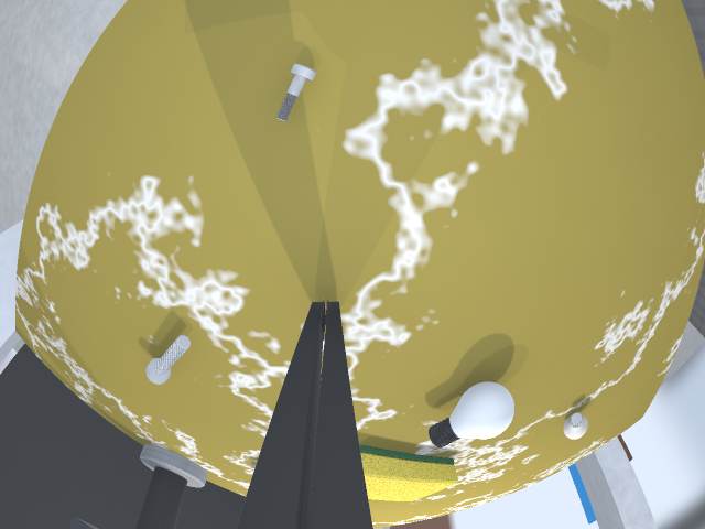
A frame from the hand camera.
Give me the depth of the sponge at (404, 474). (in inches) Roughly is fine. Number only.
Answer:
7
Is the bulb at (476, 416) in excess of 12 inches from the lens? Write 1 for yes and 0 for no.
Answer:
0
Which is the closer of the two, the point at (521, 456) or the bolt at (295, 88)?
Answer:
bolt at (295, 88)
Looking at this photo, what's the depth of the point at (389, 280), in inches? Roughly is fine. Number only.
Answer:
5
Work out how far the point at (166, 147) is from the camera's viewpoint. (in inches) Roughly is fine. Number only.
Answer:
3
